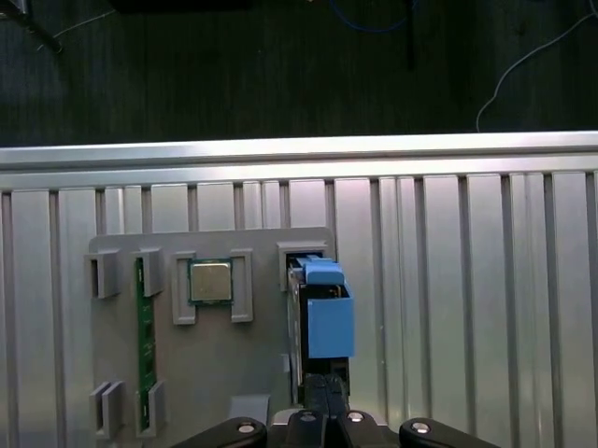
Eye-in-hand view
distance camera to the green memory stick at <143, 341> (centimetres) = 29
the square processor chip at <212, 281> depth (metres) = 0.30
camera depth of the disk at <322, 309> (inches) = 6
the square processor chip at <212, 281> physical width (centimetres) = 3
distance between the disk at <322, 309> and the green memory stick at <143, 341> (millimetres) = 188
